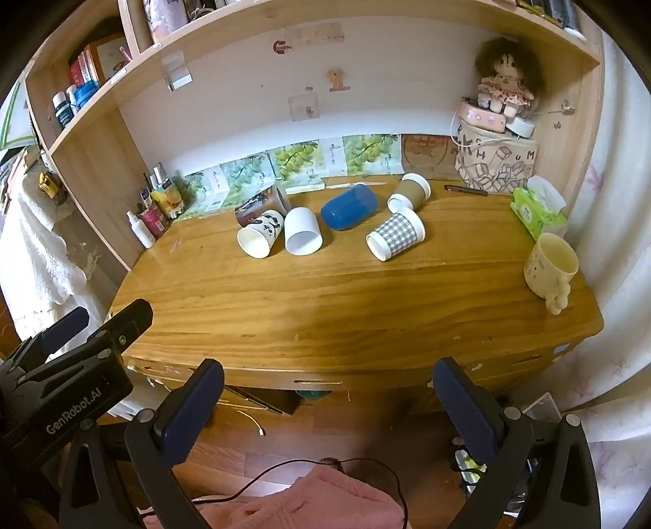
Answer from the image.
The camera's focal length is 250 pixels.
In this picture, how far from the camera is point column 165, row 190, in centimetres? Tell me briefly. It's roughly 60.3 centimeters from the lens.
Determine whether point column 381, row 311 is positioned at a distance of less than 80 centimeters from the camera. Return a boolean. true
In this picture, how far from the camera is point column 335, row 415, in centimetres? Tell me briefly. Close to 94.8 centimeters.
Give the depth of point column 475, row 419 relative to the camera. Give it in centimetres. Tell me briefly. Roughly 6.9 centimeters.
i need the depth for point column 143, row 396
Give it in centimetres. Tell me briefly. I'd say 65.1 centimeters.
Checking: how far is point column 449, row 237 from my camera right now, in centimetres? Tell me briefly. 44.6 centimeters from the camera.
